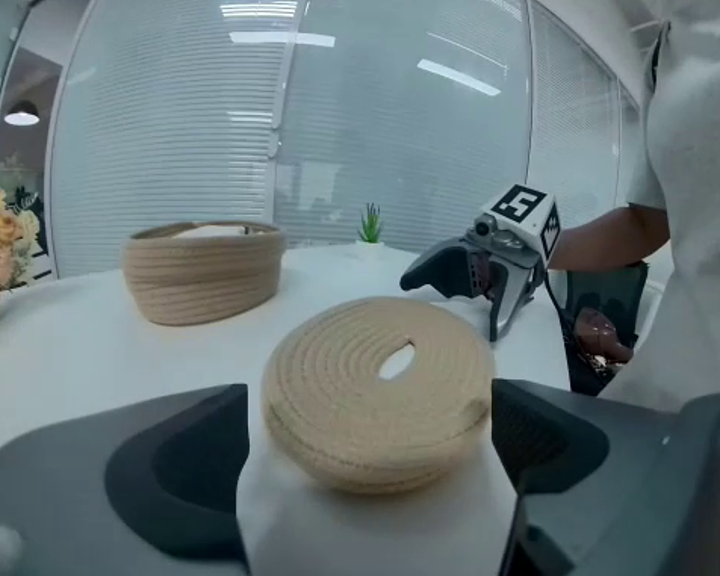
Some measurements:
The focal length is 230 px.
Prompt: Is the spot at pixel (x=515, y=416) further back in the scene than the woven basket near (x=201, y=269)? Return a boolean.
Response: false

